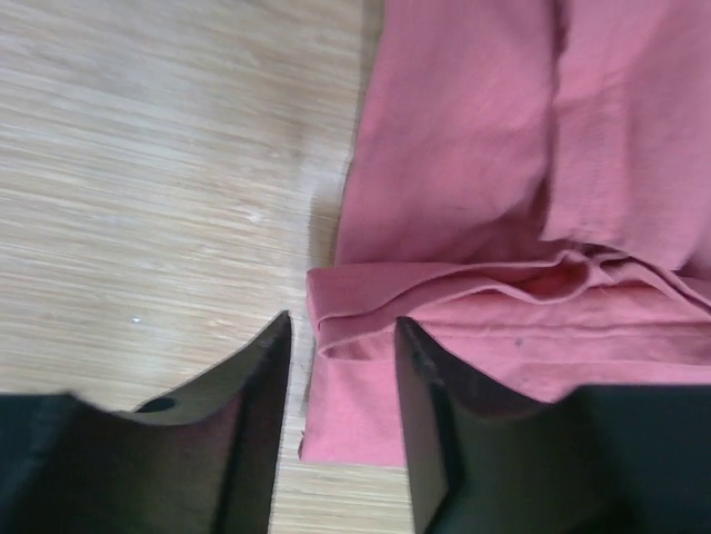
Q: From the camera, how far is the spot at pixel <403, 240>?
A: 0.196 meters
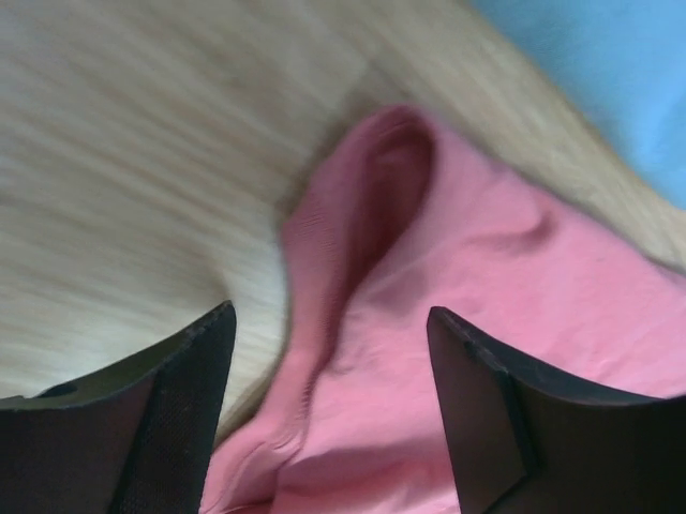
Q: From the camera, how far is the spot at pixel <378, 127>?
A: 0.130 meters
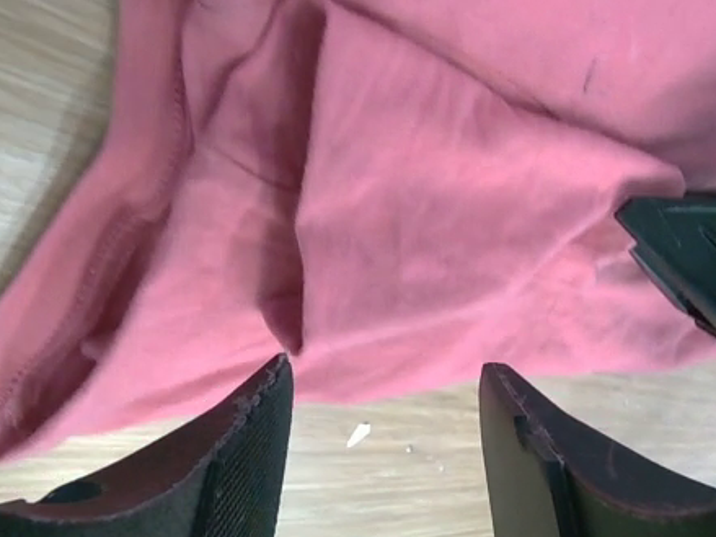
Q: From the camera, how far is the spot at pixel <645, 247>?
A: 0.272 meters
